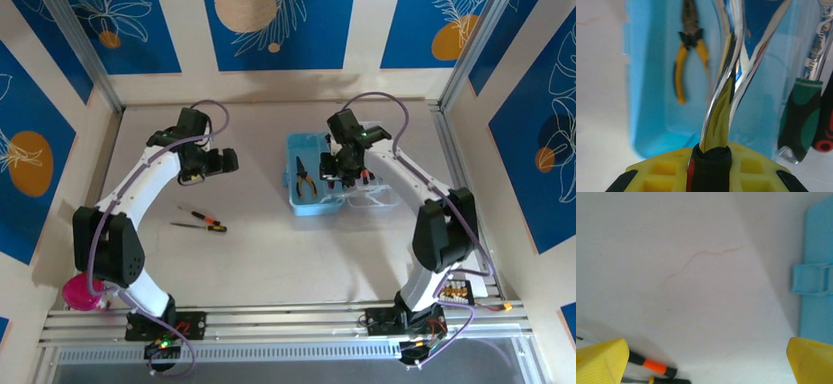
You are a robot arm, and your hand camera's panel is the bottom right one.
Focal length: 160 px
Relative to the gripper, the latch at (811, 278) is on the right.
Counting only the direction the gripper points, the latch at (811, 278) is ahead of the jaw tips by 15 cm.
